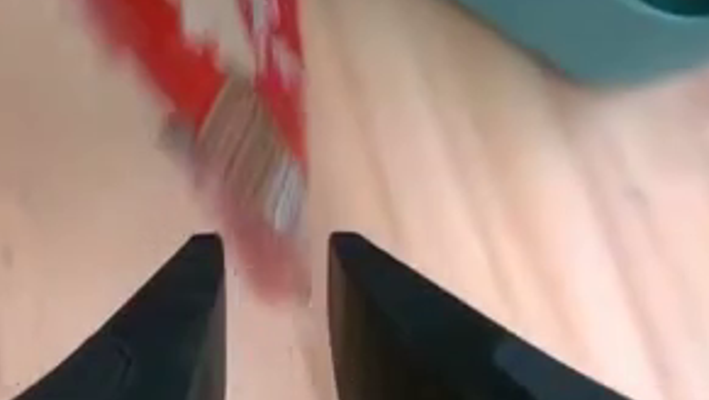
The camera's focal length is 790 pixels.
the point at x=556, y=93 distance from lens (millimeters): 375
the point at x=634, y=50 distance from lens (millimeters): 331
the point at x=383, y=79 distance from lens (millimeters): 346
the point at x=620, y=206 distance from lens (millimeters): 371
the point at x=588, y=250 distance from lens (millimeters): 360
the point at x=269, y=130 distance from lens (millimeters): 181
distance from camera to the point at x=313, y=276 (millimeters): 314
